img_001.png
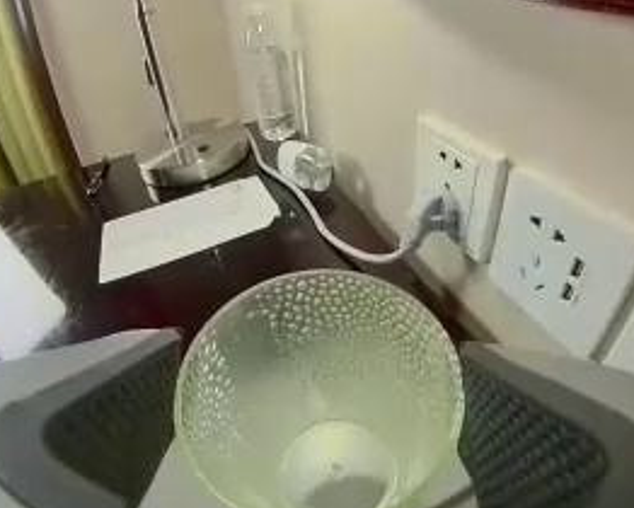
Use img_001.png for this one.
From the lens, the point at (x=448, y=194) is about 26 centimetres away.
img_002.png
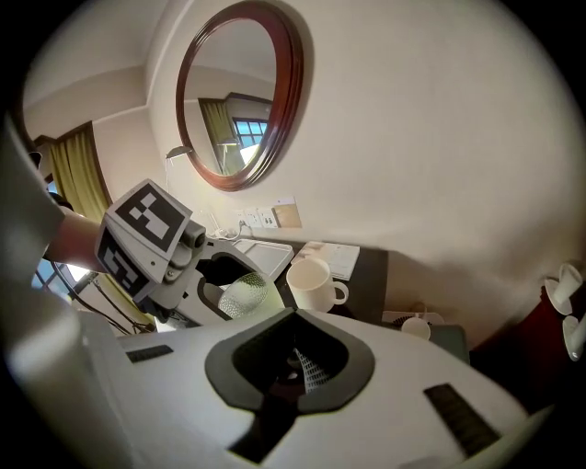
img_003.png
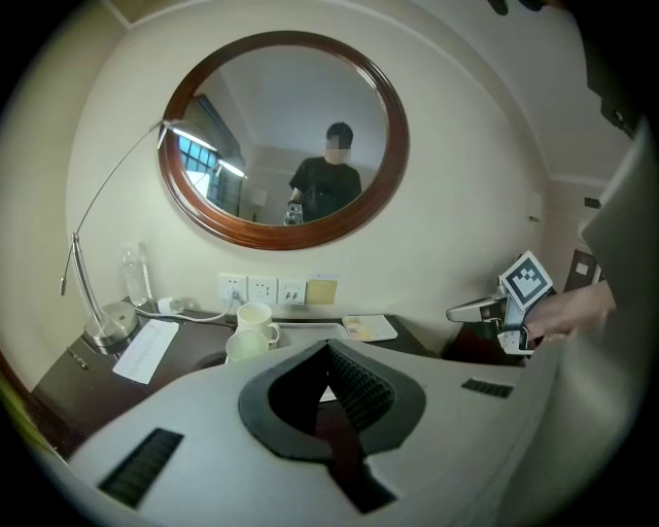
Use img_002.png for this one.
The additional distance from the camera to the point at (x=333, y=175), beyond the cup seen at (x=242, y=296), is 18 centimetres.
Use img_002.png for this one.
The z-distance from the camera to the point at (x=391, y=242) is 34 centimetres.
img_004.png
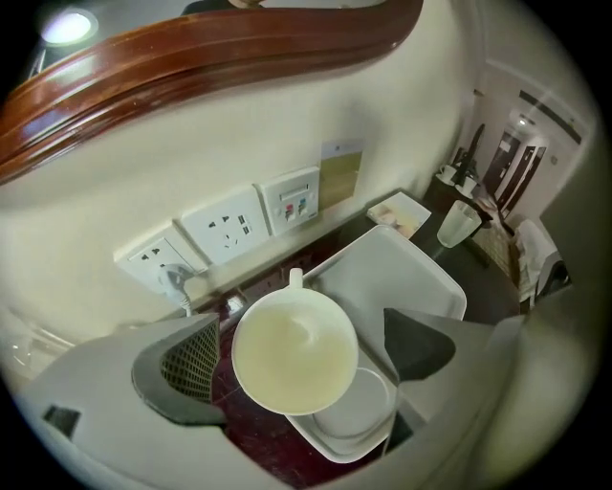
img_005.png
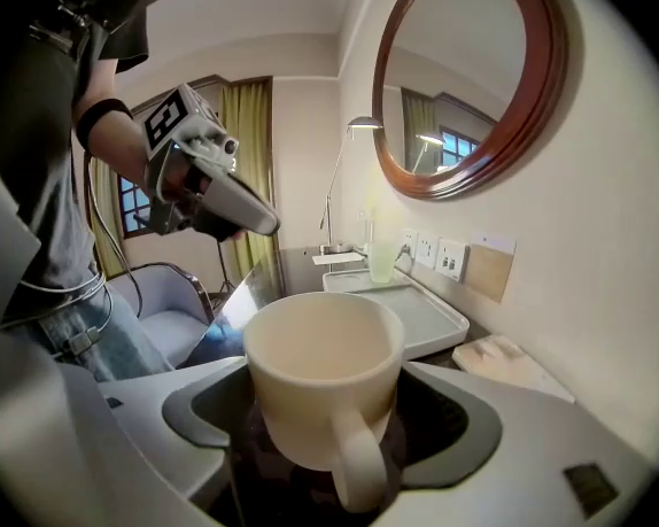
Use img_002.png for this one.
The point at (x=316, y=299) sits 22 centimetres from the camera.
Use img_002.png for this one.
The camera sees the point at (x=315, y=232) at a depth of 47 centimetres.
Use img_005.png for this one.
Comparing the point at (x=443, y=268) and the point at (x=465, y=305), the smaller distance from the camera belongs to the point at (x=465, y=305).
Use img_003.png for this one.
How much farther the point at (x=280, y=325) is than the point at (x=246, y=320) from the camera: 10 centimetres.
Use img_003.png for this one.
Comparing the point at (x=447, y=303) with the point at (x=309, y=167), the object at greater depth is the point at (x=447, y=303).
